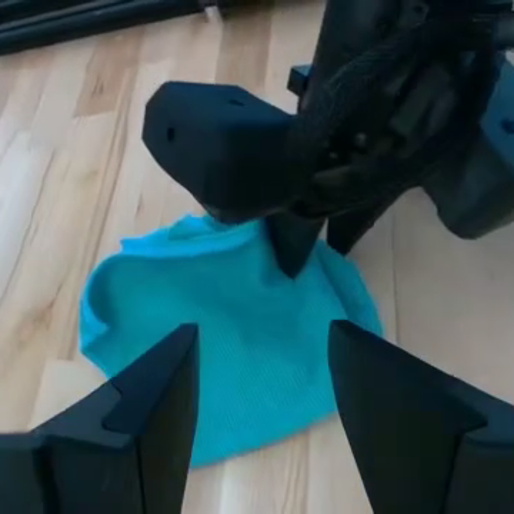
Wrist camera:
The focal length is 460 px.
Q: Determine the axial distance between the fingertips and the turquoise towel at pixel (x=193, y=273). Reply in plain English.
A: Projected onto the approach axis, the distance from the fingertips to the turquoise towel at pixel (x=193, y=273) comes to 147 millimeters.
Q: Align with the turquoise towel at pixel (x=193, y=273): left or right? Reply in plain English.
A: Relative to the gripper, the turquoise towel at pixel (x=193, y=273) is on the left.
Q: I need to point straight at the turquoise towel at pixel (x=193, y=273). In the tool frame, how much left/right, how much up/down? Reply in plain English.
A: To center the turquoise towel at pixel (x=193, y=273) on the tool axis, the gripper moves 25 millimeters to the left and 40 millimeters down.
